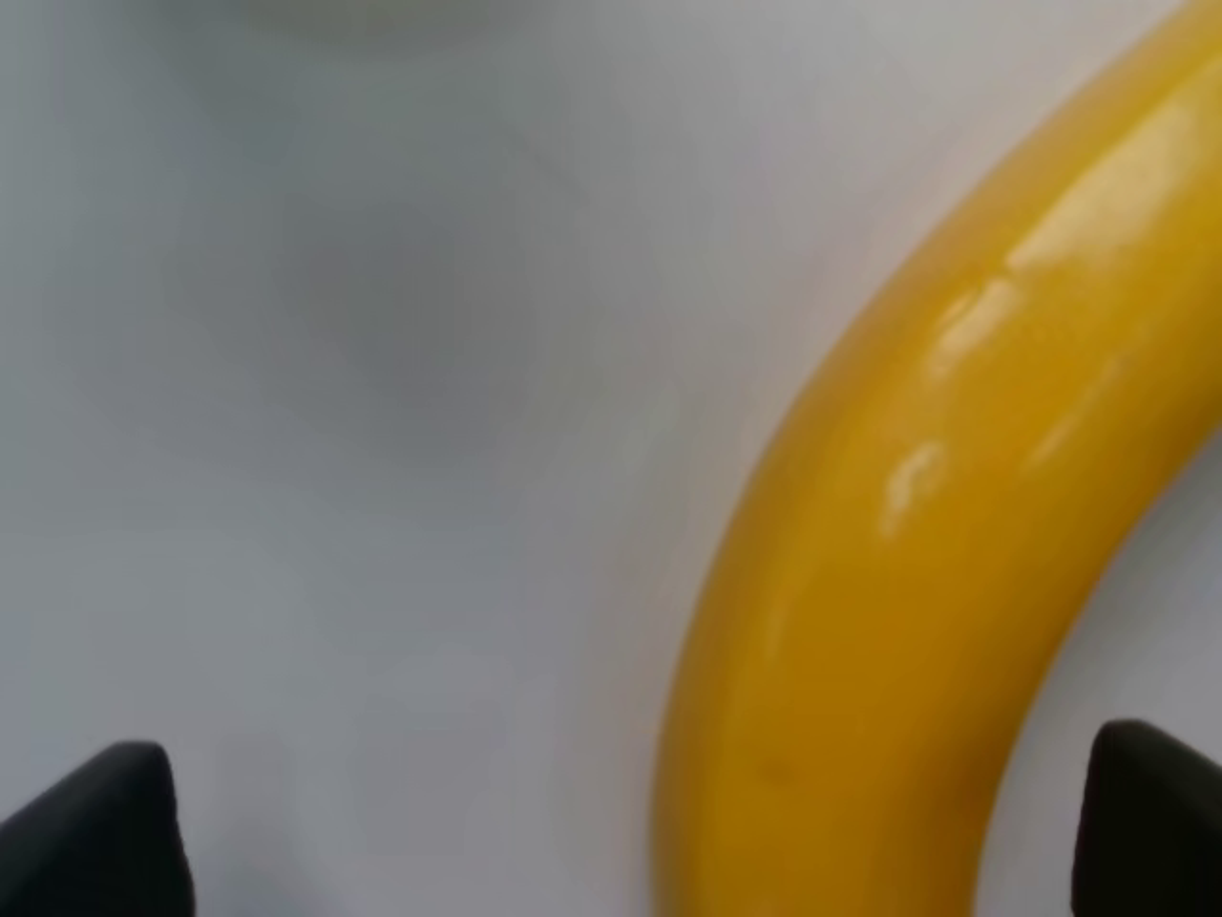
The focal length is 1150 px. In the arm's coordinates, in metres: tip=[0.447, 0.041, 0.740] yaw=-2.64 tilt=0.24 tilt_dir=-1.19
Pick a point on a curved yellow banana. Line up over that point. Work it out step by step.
Curved yellow banana: at (898, 575)
Where the gripper would land: (638, 676)
Error right in the picture ≈ 0.024 m
Error up in the picture ≈ 0.020 m
Picture right, in the arm's axes = (cos(yaw), sin(yaw)) = (cos(-2.64), sin(-2.64)) = (-0.877, -0.481)
Picture up, in the arm's axes = (-sin(yaw), cos(yaw)) = (0.481, -0.877)
Move = error right × picture right + error up × picture up = 0.024 × (-0.877, -0.481) + 0.020 × (0.481, -0.877) = (-0.011, -0.029) m
Target = tip + move = (0.447, 0.041) + (-0.011, -0.029) = (0.436, 0.012) m
Length of the move = √((-0.011)² + (-0.029)²) = 0.031 m
Already lined up (within 0.02 m)? 0.031 ≥ 0.02, so no
